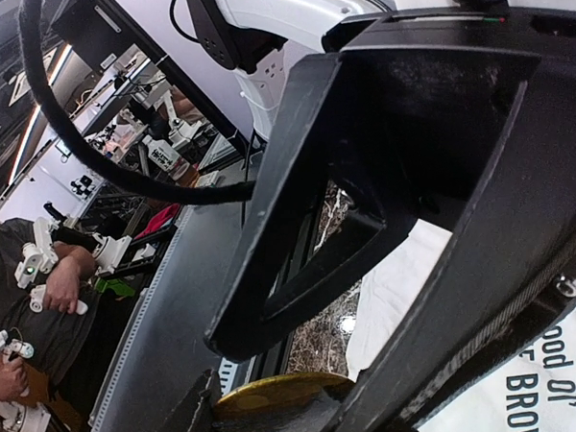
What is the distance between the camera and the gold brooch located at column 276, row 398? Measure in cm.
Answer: About 7.6 cm
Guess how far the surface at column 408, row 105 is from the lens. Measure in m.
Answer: About 0.073 m
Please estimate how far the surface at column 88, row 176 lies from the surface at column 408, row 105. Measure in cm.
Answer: About 379.9 cm
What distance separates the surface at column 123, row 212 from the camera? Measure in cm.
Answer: About 340.4 cm
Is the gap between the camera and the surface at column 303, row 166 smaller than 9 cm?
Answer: Yes
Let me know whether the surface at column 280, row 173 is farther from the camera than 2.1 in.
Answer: Yes
